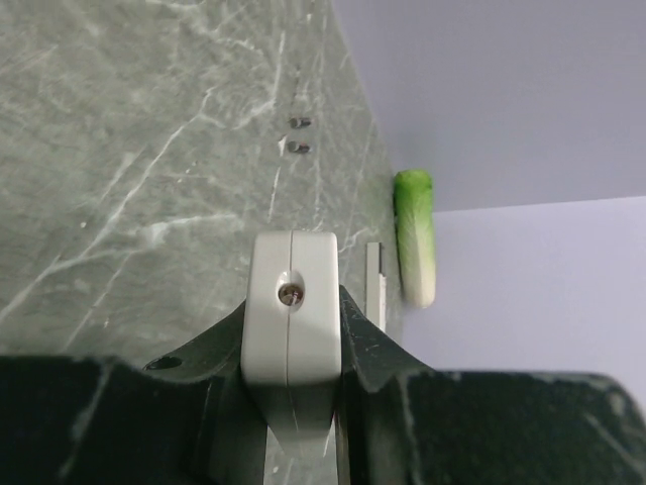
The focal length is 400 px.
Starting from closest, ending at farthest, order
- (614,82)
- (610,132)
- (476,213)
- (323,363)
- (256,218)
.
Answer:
(323,363) → (256,218) → (614,82) → (610,132) → (476,213)

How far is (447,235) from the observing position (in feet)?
3.204

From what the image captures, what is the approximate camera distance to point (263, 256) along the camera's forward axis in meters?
0.088

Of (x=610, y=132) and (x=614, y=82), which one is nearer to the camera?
(x=614, y=82)

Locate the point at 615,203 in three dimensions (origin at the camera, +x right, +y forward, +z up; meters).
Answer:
(0.650, 0.865, 0.092)

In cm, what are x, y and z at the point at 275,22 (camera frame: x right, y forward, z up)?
(-4.6, 38.9, 22.0)

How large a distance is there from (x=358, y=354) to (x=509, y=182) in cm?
91.4

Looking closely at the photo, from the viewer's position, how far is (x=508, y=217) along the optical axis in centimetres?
94.1

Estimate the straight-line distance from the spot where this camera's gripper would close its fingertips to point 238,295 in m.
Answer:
0.168

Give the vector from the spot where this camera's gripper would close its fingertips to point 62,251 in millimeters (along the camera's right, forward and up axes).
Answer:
(-113, 29, 15)

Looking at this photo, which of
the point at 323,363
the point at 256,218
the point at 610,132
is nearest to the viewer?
the point at 323,363

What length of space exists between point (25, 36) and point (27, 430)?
0.204 m

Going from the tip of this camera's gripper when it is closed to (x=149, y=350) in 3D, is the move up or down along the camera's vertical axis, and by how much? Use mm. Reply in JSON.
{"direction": "down", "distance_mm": 42}

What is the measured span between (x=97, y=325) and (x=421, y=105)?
26.78 inches

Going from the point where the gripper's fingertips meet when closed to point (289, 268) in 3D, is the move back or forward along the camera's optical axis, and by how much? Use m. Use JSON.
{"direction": "back", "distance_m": 0.064}

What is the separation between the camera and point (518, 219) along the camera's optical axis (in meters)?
0.930

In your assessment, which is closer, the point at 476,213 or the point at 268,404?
the point at 268,404

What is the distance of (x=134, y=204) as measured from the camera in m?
0.219

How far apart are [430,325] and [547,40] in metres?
0.583

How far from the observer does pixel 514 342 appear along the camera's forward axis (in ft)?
2.675

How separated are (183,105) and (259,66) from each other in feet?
0.406

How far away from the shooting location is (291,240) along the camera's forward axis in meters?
0.089

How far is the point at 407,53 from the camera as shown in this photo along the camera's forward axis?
2.088 ft

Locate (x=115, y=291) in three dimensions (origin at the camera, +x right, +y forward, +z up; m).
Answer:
(-0.107, 0.204, -0.024)

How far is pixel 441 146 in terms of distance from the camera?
2.679 feet

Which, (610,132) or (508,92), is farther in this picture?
(610,132)

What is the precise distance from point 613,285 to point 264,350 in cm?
94.3
